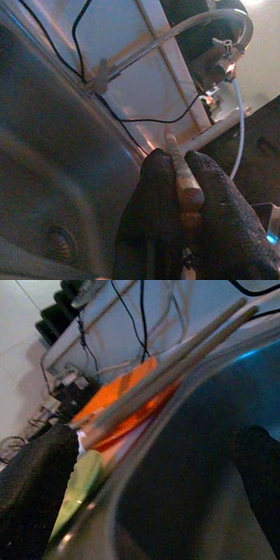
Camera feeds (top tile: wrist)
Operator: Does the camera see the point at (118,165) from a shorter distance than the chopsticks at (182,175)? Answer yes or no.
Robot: no
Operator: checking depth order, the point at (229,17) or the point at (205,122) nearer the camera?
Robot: the point at (229,17)
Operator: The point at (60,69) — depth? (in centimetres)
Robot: ~43.7 cm
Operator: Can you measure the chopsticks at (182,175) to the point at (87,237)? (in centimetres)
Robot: ~50.5 cm
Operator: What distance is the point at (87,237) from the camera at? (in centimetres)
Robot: ~51.9 cm
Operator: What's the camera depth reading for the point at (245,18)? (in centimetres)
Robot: ~37.5 cm
